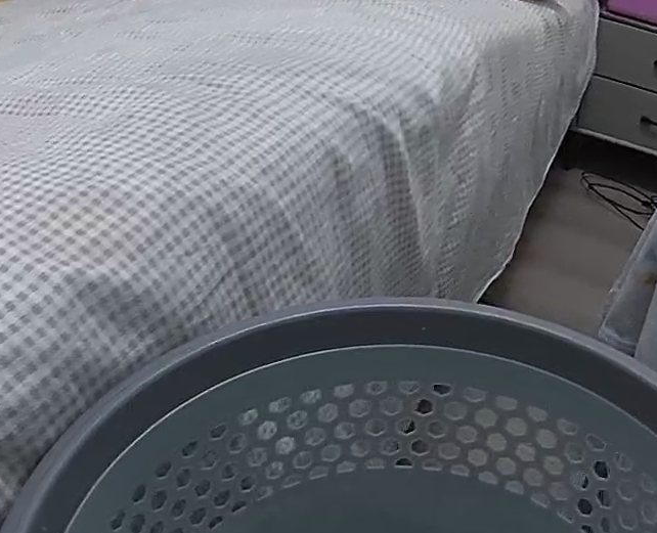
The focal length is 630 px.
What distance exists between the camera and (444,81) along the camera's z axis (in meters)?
0.498

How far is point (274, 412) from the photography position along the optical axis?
26.6 centimetres

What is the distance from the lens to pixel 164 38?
19.89 inches

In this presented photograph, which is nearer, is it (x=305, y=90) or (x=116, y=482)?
(x=116, y=482)

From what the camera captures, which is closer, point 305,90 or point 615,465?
point 615,465

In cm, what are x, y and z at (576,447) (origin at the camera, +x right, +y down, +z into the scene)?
(10.7, 7.5, 24.7)

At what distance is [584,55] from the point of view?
48.41 inches

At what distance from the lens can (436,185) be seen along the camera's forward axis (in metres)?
0.509

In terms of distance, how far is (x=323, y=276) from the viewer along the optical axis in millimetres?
351

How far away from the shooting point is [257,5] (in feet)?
2.084

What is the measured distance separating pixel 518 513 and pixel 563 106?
99.2 cm

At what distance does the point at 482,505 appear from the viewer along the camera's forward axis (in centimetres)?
28.7

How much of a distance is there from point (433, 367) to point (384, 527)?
10.2cm

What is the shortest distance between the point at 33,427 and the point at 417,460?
7.06 inches

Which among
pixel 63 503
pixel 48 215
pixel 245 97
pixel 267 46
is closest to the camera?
pixel 63 503

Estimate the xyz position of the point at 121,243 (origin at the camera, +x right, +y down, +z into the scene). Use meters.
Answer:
(-0.081, -0.011, 0.239)

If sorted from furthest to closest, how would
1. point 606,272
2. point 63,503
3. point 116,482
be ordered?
point 606,272 → point 116,482 → point 63,503

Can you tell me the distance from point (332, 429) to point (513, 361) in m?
0.088

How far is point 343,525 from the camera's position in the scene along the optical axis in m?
0.304

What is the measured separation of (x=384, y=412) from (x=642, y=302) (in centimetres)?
43.9

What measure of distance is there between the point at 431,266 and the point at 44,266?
37.3cm

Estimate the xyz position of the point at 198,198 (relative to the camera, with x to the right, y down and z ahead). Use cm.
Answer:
(-5.7, -3.1, 27.2)

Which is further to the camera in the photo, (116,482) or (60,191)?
(60,191)
